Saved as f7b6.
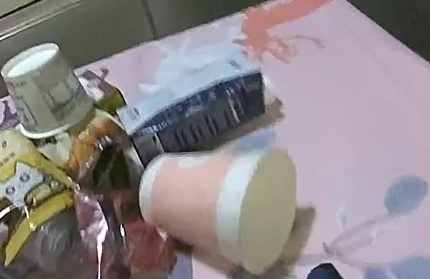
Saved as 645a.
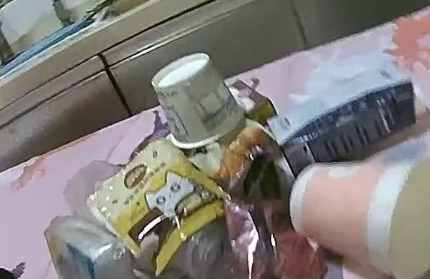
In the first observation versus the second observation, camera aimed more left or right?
right
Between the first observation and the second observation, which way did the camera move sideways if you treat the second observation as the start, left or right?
right
